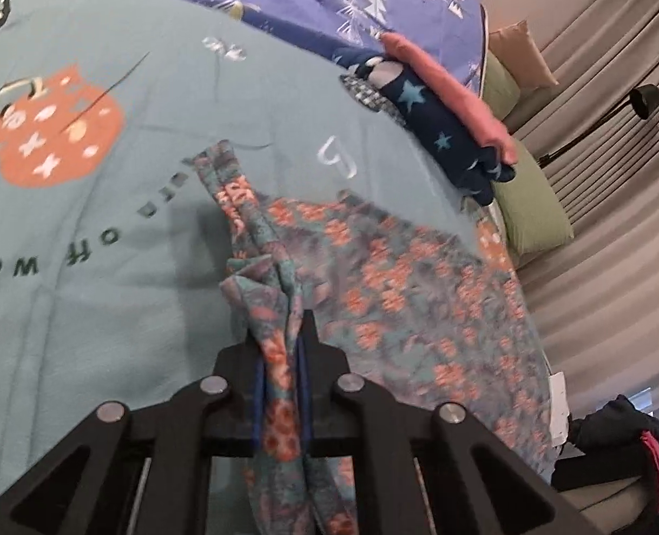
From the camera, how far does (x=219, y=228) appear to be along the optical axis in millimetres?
176

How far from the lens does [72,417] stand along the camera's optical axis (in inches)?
3.74

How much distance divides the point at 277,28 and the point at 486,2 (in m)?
1.192

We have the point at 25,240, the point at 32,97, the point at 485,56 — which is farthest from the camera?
the point at 485,56

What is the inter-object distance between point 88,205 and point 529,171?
1466 mm

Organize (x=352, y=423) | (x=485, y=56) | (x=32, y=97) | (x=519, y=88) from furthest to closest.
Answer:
1. (x=519, y=88)
2. (x=485, y=56)
3. (x=32, y=97)
4. (x=352, y=423)

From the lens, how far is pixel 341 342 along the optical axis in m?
0.193

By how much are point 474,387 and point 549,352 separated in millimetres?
1243

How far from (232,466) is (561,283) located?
1.495m

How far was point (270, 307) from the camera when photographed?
106 millimetres

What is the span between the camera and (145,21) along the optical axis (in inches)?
9.21

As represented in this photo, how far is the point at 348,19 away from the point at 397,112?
0.388 m

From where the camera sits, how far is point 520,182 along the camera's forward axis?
1.151 metres

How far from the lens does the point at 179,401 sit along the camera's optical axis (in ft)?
0.224

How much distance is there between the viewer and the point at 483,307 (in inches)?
13.43

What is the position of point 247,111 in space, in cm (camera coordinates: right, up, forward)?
(-6.4, 12.6, 24.2)

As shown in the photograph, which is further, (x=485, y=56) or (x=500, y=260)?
(x=485, y=56)

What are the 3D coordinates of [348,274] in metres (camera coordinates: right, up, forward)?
(0.013, -0.004, 0.220)

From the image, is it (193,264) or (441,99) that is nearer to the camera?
(193,264)

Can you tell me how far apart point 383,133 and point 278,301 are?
13.52 inches

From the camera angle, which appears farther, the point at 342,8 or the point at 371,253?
the point at 342,8

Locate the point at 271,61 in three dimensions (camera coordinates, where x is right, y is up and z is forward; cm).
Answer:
(-5.8, 22.6, 31.1)

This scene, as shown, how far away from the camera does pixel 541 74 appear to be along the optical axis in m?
1.131
